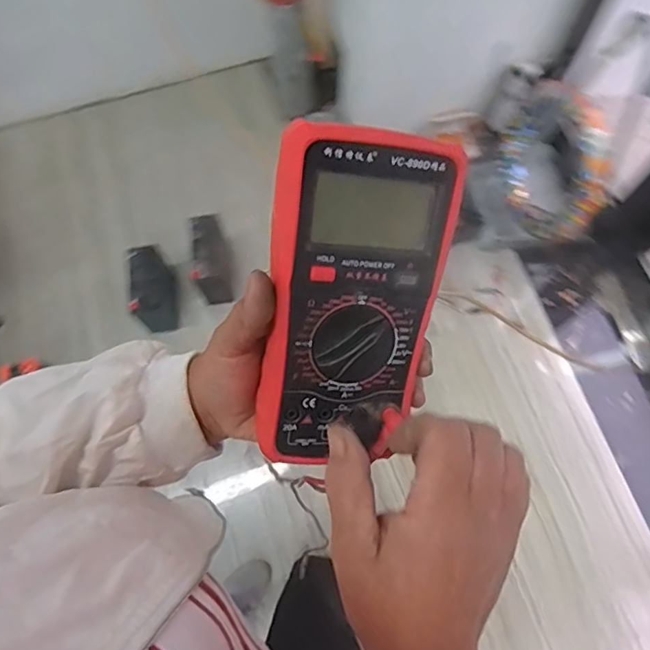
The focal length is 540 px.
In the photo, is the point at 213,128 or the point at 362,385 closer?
the point at 362,385

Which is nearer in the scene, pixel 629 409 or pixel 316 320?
pixel 316 320

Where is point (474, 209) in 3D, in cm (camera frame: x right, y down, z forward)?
(42.3, -32.7, 152.8)

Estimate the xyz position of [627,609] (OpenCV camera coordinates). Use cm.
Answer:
(71.1, 66.9, 126.4)

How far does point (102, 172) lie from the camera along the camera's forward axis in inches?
69.17

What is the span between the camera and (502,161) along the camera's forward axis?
4.923ft

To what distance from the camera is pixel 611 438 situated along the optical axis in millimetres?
1451

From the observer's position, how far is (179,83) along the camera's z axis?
1695mm

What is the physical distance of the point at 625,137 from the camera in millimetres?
1190

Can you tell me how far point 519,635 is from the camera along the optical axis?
1.205 m

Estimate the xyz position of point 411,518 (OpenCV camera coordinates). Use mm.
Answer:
(39, 86, 242)

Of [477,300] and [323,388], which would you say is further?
[477,300]

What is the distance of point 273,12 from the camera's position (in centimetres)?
141.5

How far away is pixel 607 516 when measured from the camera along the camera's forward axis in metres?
1.342

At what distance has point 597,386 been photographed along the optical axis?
1464mm

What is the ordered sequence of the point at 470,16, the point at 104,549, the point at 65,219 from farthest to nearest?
the point at 65,219 > the point at 470,16 > the point at 104,549

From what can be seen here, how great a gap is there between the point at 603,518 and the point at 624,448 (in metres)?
0.211

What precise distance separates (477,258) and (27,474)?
1.361m

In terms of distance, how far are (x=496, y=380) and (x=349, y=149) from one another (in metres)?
1.343

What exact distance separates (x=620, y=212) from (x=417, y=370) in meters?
1.348

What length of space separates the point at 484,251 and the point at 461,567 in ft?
4.469

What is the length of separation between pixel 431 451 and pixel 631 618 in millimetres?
1364

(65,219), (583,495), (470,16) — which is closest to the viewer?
(583,495)
